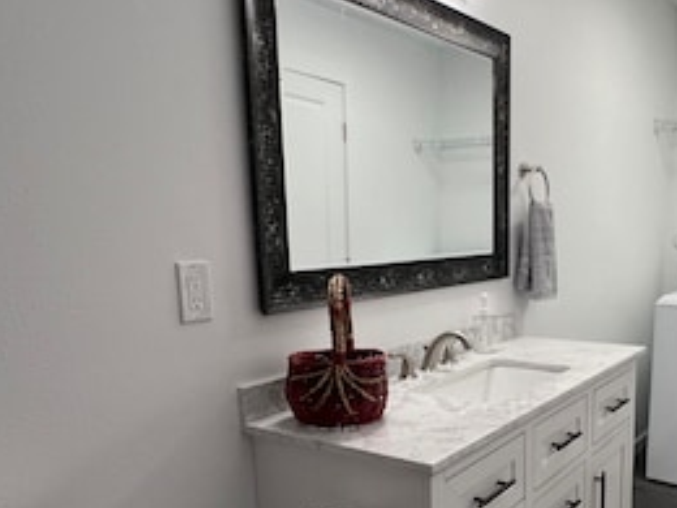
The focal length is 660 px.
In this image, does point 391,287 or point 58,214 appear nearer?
point 58,214

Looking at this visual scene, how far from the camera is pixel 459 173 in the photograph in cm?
198

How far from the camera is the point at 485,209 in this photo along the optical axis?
6.80 ft

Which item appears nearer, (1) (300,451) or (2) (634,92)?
(1) (300,451)

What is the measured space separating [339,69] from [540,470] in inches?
40.7

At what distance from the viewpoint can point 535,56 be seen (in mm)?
2298

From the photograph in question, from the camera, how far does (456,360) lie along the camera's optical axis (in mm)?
1860

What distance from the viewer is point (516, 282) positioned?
2.19 m

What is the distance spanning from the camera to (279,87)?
4.88ft

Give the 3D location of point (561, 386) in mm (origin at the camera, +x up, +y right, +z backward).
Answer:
(-333, 558, -1542)

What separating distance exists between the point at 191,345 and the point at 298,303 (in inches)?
10.0

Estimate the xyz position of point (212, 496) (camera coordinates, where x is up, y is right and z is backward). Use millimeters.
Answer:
(-497, -242, -1350)

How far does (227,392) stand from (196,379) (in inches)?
3.1

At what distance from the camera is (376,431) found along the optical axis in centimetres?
129

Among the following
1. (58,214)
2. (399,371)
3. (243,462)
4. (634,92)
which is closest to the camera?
(58,214)

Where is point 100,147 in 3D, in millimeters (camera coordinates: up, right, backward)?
(160, -371, -1232)

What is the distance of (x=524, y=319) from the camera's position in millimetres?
2277

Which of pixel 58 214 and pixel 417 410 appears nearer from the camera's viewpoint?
pixel 58 214

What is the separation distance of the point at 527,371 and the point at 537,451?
1.50 ft

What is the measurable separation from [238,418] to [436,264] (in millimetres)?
734

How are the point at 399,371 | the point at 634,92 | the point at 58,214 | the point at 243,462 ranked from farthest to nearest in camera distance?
1. the point at 634,92
2. the point at 399,371
3. the point at 243,462
4. the point at 58,214

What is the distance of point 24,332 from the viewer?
1134 millimetres

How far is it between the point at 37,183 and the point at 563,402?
1145 mm
